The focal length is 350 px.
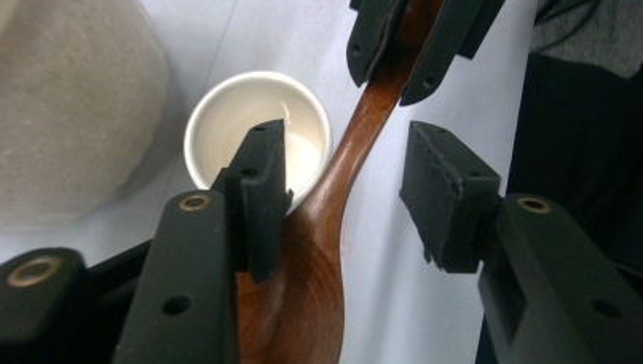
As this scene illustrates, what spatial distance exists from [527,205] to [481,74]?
0.177 m

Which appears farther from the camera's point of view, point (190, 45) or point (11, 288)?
point (190, 45)

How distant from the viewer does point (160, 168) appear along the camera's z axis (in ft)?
0.711

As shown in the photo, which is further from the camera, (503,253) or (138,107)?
(138,107)

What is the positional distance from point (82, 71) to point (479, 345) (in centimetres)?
23.4

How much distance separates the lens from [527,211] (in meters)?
0.070

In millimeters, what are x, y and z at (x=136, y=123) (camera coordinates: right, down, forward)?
(-96, -30, 178)

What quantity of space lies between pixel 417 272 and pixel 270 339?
0.430 ft

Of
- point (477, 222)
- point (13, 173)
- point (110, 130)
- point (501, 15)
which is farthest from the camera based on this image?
point (501, 15)

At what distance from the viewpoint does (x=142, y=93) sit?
0.577 ft

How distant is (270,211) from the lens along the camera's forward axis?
75 millimetres

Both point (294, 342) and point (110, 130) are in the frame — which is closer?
point (294, 342)

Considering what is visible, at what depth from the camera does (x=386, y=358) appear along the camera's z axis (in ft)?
0.618

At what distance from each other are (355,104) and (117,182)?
14.7 cm

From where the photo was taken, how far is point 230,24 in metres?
0.236

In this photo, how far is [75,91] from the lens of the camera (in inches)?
5.31

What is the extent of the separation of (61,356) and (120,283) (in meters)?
0.018

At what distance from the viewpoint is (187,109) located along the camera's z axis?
224 mm

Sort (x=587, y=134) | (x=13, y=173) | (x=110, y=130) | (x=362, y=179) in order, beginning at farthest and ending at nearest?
1. (x=587, y=134)
2. (x=362, y=179)
3. (x=110, y=130)
4. (x=13, y=173)

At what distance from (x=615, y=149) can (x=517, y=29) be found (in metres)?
0.136

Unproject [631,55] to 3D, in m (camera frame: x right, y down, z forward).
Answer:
(0.704, -0.289, 0.783)

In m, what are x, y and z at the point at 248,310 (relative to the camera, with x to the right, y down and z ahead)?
(-0.019, 0.032, 0.087)

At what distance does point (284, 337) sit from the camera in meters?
0.087
